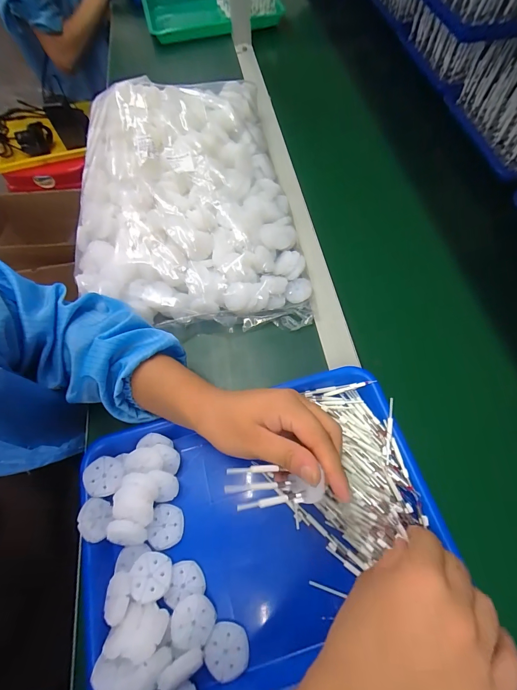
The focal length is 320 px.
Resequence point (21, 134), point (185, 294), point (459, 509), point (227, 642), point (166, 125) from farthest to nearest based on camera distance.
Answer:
point (21, 134)
point (459, 509)
point (166, 125)
point (185, 294)
point (227, 642)

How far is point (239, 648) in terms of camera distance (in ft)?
0.915

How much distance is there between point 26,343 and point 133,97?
0.384 m

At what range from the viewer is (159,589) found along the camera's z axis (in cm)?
28.6

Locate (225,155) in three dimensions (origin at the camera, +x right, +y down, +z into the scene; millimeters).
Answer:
(-51, -292, 492)

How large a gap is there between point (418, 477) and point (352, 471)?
65 millimetres

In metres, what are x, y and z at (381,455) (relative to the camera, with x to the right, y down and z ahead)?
(0.124, 0.112, 0.321)

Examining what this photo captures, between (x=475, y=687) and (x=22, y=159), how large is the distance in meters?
1.233

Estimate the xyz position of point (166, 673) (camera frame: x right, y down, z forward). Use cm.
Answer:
(-7.3, 26.1, 25.3)

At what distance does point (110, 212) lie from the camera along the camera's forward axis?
1.475 ft

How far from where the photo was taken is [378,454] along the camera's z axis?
322 mm

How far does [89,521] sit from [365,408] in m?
0.297

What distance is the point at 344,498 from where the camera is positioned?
0.245 meters

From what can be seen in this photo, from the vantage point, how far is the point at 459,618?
19.8 centimetres

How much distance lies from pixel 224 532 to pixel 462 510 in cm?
62.7

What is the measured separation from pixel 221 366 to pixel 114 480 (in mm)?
171

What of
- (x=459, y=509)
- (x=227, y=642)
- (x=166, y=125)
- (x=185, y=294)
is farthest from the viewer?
(x=459, y=509)

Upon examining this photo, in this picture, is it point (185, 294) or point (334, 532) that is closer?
point (334, 532)

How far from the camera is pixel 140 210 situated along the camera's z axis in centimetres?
43.4

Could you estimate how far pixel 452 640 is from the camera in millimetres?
192

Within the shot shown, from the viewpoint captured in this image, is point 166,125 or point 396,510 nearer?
point 396,510

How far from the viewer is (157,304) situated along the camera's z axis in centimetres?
41.1

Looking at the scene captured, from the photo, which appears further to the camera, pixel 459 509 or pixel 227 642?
pixel 459 509
